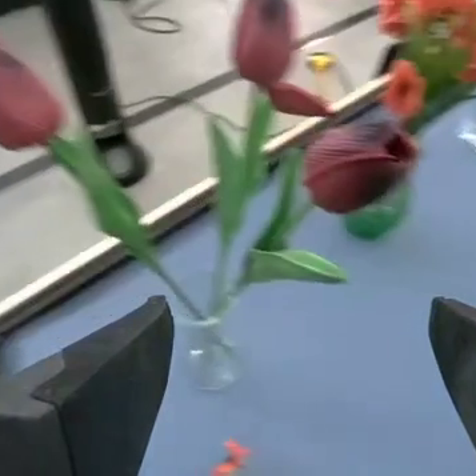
Which direction, left or right, do you sweep the green vase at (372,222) to get it farther from the gripper, as the camera sees it?
Answer: right
Would the maroon bud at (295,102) need a longer hook than the green vase to pull it in to the camera?
Answer: no
To find the green vase in the image after spotting the maroon bud, should I look right or left?
Answer: right
Suppose a laser rangefinder on the camera measures both. Which reflection returns sooner, the green vase or the maroon bud?
Answer: the maroon bud
